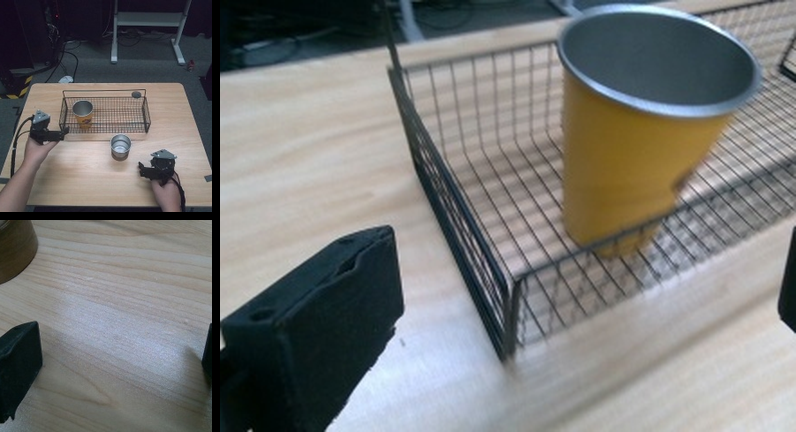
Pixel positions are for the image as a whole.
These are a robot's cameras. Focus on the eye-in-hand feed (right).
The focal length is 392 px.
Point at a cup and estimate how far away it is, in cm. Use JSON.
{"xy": [651, 126], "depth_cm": 14.4}
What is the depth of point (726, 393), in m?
0.19
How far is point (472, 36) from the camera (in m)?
0.39
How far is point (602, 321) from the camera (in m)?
0.21
